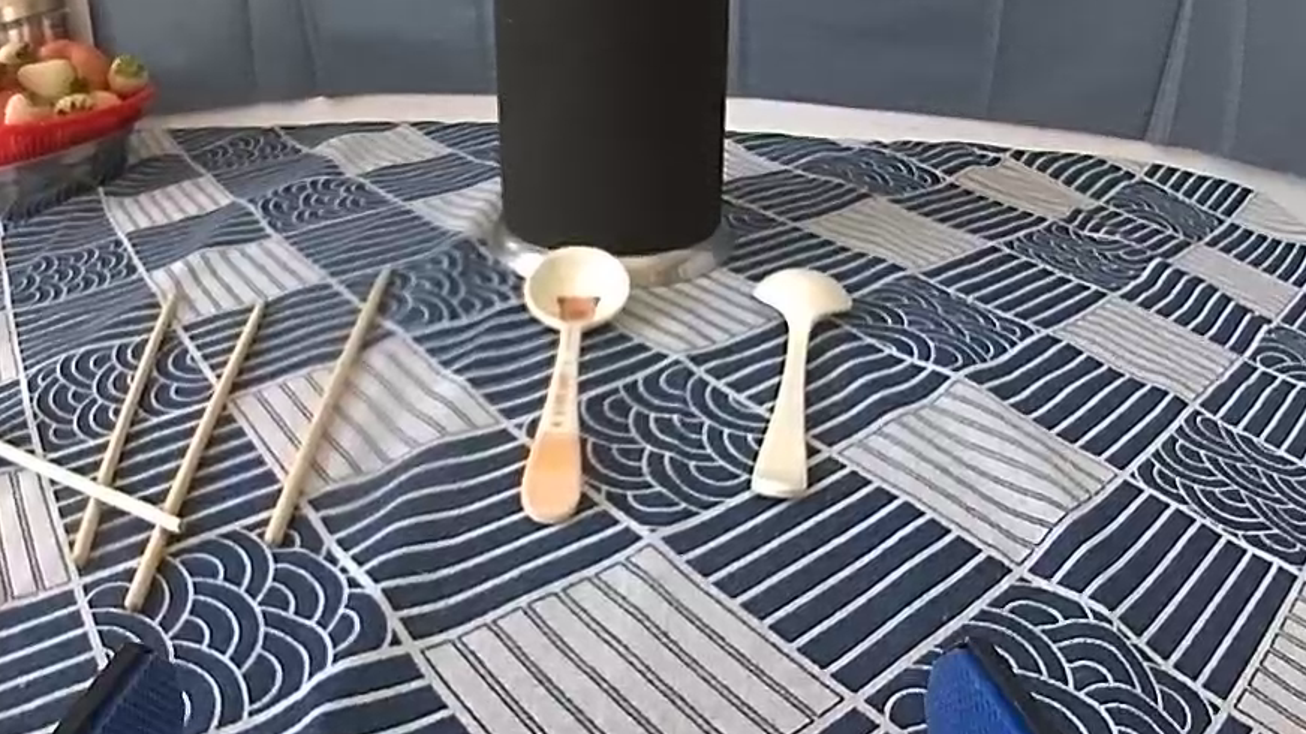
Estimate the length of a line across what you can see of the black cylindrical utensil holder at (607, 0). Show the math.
Real size ~ 9.8 cm
Opposite edges: (497, 82), (725, 82)
Size in the image = 725 - 497 = 228 px
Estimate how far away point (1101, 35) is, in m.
0.564
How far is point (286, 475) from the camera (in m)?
0.283
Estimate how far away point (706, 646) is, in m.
0.216
